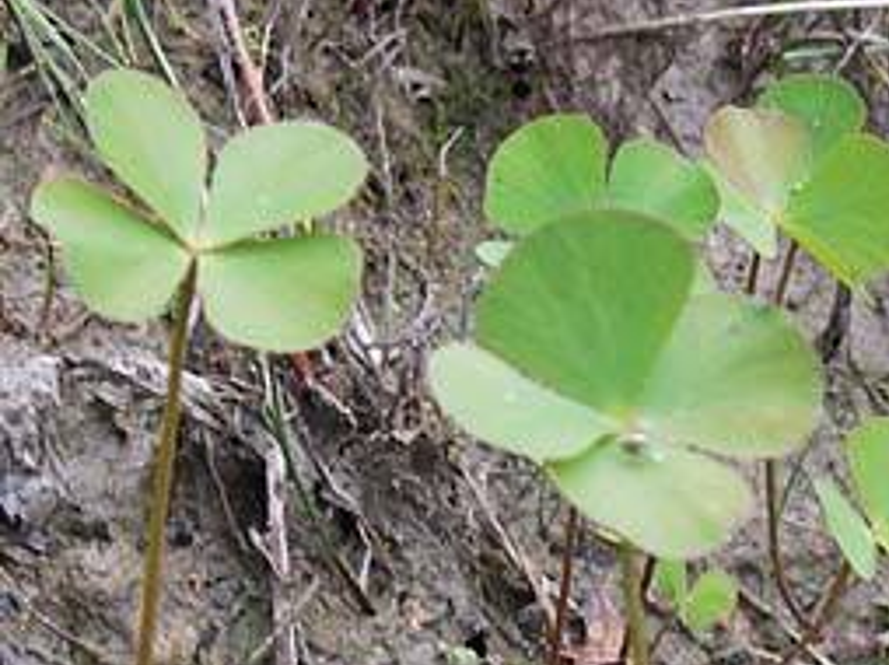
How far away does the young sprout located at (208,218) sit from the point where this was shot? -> It's roughly 28.5 cm from the lens.
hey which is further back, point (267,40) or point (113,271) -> Point (267,40) is more distant.
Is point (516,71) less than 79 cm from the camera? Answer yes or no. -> yes
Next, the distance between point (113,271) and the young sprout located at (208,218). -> 1.1 cm or so.
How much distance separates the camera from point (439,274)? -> Looks like 41.2 cm.
